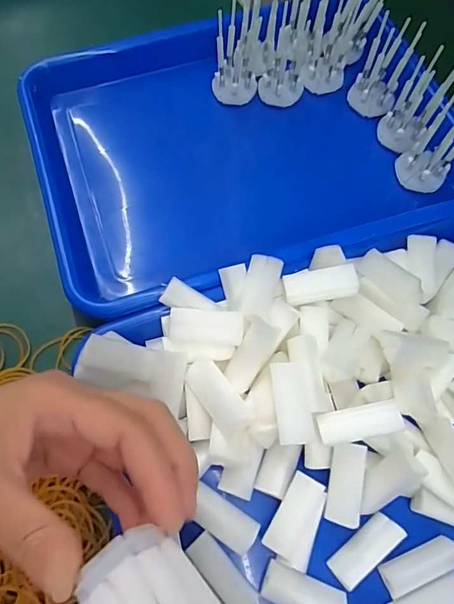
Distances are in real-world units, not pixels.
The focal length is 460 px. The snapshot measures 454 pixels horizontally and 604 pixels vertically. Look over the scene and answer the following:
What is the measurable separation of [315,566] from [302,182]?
0.947ft

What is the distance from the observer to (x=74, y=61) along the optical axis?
0.392 meters

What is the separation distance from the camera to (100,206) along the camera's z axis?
35.7 centimetres

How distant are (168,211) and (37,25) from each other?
0.281 m

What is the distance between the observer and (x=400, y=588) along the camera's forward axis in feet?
0.879

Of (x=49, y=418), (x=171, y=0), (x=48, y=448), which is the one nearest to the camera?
(x=49, y=418)

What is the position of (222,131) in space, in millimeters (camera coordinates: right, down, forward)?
(-5, -152, 414)

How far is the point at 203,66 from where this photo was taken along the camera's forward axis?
1.400ft

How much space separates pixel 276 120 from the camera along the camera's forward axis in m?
0.414

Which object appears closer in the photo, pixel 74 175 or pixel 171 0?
pixel 74 175

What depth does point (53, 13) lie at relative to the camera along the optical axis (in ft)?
1.578

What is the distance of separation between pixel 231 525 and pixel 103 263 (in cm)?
19.9

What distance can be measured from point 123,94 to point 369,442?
348 millimetres

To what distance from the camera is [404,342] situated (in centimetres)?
27.5

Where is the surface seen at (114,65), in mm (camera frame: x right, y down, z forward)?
(-101, -210, 403)

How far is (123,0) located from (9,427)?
0.501 meters

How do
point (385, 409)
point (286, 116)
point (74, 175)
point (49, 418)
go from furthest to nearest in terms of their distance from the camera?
point (286, 116) → point (74, 175) → point (385, 409) → point (49, 418)

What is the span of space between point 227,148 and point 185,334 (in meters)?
0.206

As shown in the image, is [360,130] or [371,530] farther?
[360,130]

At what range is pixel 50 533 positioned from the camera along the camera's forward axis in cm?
16.7

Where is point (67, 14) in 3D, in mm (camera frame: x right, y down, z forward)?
(-173, -311, 487)

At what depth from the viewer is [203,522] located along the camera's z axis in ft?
0.915

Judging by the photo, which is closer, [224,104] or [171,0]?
[224,104]
